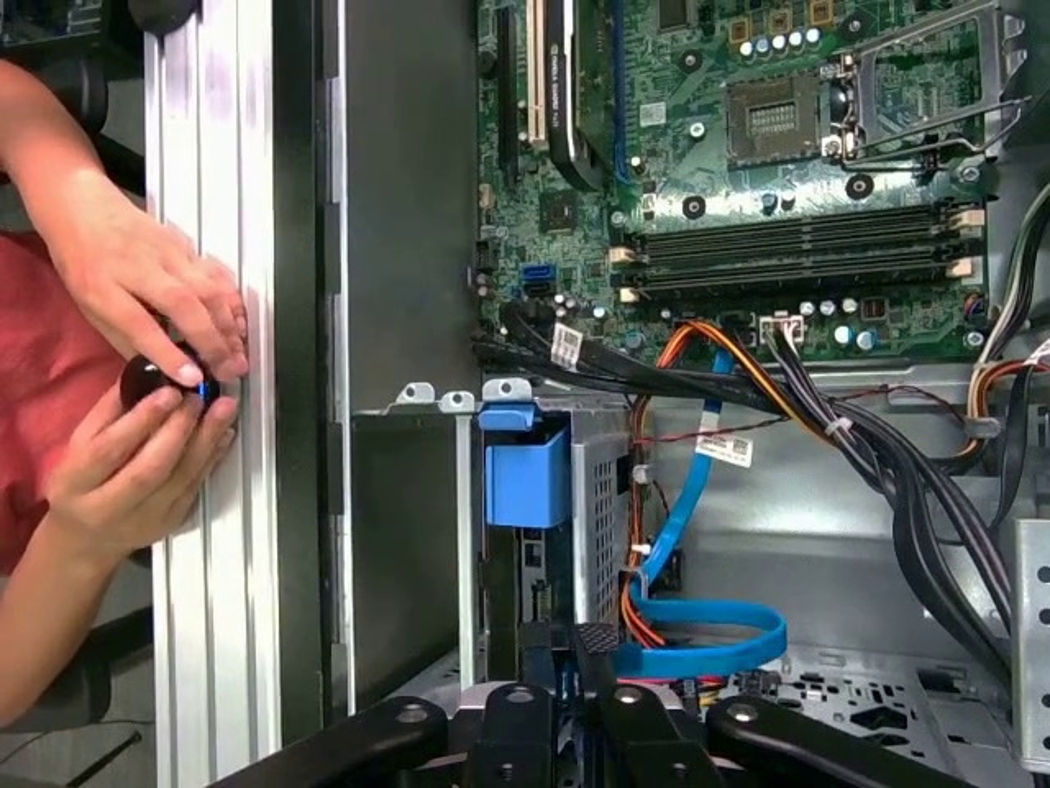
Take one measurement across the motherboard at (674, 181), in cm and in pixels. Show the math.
Real span: about 24.5 cm
Edges: (481, 181), (986, 181)
Apparent span = 986 - 481 = 505 px
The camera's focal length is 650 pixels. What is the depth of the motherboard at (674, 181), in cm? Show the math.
Distance from the camera = focal length * real span / apparent span = 650 * 24.5 / 505 = 31.5 cm
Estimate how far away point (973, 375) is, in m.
0.273
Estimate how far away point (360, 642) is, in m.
0.242
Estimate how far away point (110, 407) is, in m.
0.438
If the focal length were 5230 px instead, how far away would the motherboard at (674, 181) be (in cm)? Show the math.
Distance from the camera = focal length * real span / apparent span = 5230 * 24.5 / 505 = 253.7 cm
